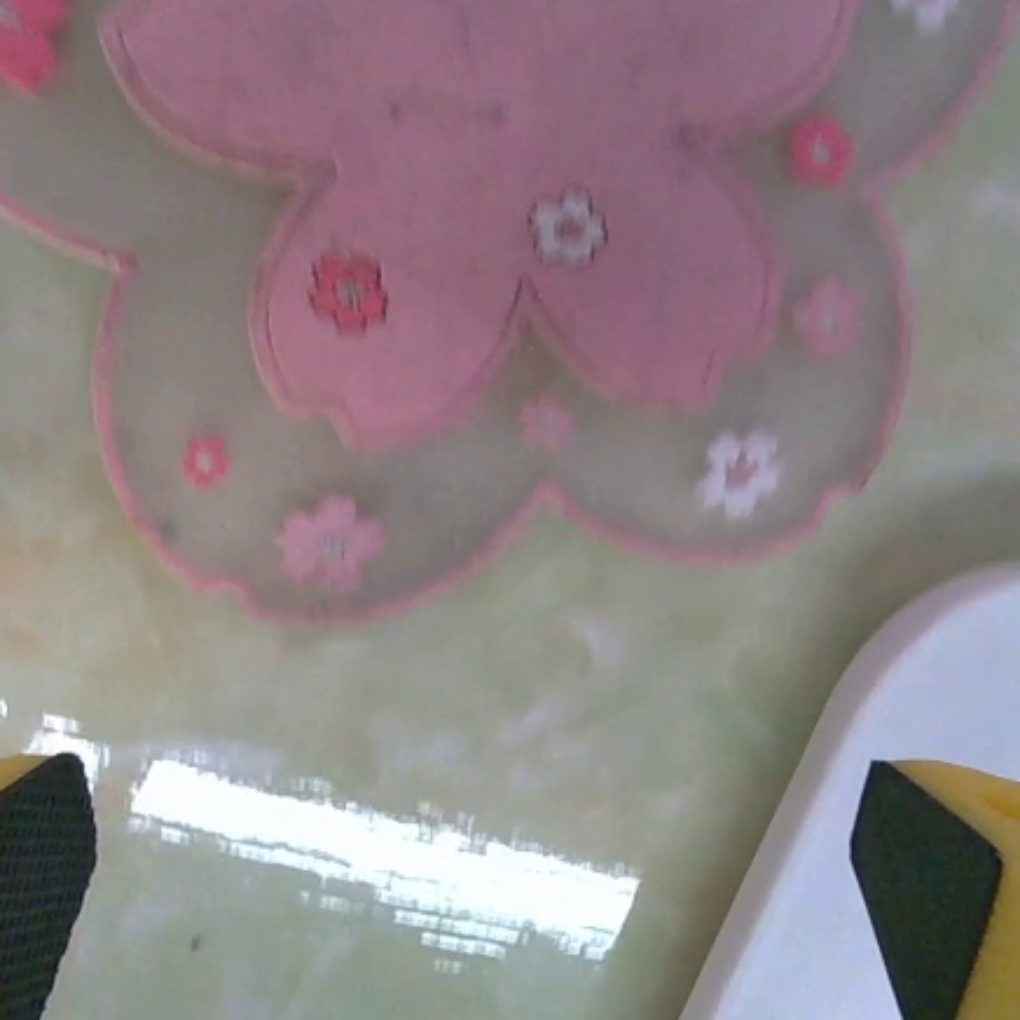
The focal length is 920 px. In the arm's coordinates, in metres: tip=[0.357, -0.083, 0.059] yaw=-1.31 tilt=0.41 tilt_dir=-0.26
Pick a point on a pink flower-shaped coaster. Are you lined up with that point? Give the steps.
Pink flower-shaped coaster: at (586, 143)
Going straight down, the gripper lands at: (408, 609)
Gap right in the picture ~ 0.024 m
Gap up in the picture ~ 0.068 m
Picture right, in the arm's axes = (cos(yaw), sin(yaw)) = (cos(-1.31), sin(-1.31)) = (0.258, -0.966)
Picture up, in the arm's axes = (-sin(yaw), cos(yaw)) = (0.966, 0.258)
Move = gap right * picture right + gap up * picture up = 0.024 * (0.258, -0.966) + 0.068 * (0.966, 0.258) = (0.072, -0.006) m
Goal = tip + move = (0.357, -0.083) + (0.072, -0.006) = (0.429, -0.089) m
Length of the move = sqrt(0.072**2 + (-0.006)**2) = 0.072 m
Lined up (within 0.02 m)? 0.072 >= 0.02, so no
